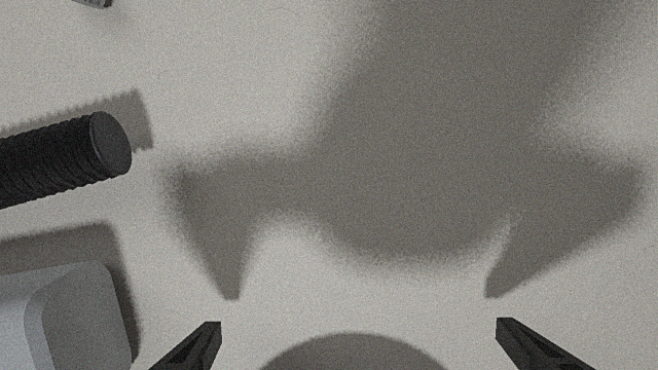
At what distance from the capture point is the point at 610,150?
14.2 cm

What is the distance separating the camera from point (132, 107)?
140 mm

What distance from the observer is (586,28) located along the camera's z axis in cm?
13.7

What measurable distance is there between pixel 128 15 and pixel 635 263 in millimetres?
192

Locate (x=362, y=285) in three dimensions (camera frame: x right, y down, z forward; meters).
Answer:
(0.012, 0.035, 0.149)

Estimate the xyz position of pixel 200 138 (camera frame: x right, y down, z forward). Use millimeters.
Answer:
(-43, -16, 142)

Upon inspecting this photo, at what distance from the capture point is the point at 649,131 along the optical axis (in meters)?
0.141

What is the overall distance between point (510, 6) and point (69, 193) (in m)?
0.159

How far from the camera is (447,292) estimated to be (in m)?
0.150

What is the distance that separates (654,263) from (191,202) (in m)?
0.163

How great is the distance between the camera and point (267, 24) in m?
0.136

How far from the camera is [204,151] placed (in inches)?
5.60

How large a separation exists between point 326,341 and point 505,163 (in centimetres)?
8.9

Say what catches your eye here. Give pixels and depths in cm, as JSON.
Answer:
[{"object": "plug", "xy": [62, 320], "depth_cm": 11.8}]

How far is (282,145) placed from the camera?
14.2 centimetres
